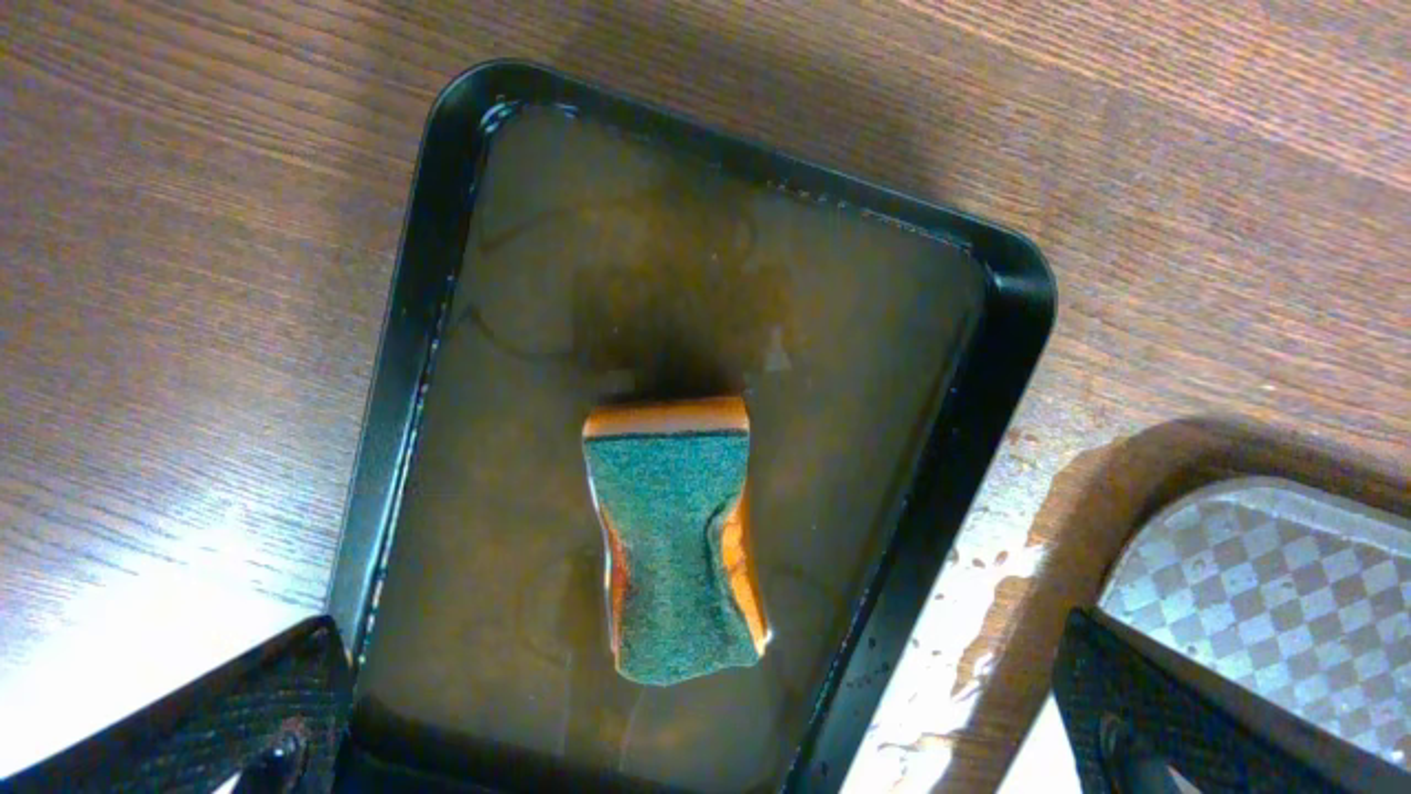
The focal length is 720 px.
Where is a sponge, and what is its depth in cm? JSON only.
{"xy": [673, 530], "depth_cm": 23.7}
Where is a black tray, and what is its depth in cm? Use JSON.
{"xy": [408, 398], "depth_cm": 24.7}
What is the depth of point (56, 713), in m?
0.283
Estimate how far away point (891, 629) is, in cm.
26.0
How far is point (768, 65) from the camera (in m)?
0.231
